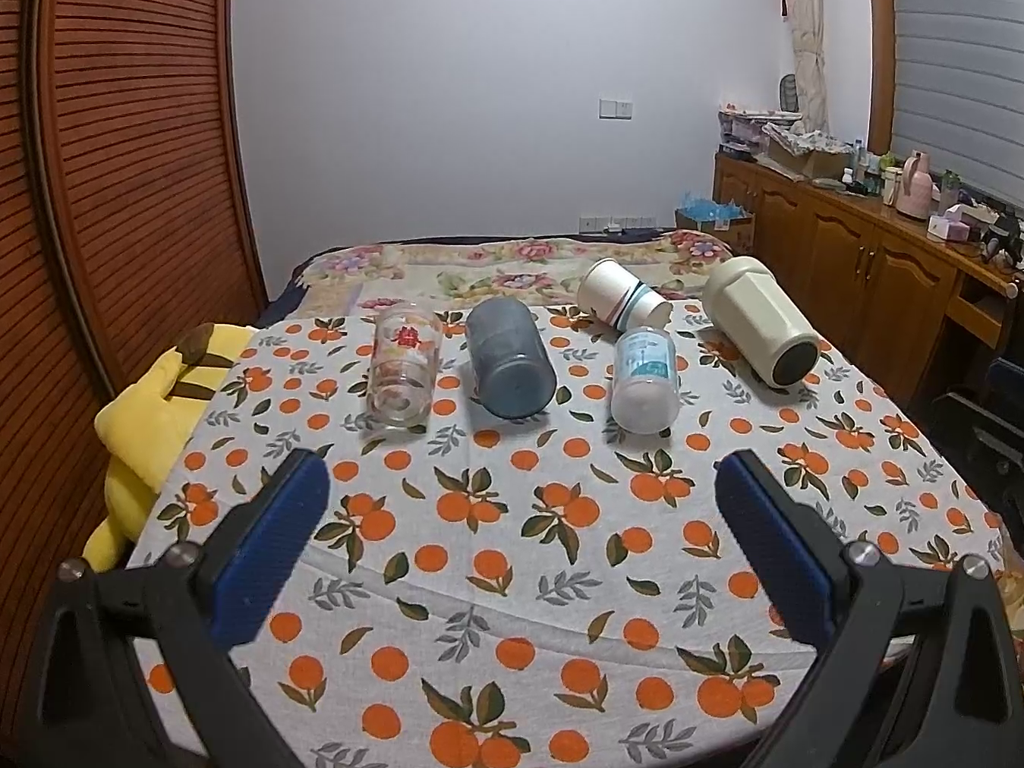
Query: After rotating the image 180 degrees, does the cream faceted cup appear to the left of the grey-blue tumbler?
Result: Yes.
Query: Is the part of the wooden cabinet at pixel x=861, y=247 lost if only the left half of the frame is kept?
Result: Yes.
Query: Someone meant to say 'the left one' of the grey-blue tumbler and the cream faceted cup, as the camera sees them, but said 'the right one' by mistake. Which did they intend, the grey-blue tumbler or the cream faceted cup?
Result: The grey-blue tumbler.
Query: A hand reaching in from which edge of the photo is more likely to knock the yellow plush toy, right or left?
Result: Left.
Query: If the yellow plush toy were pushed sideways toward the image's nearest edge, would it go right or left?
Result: Left.
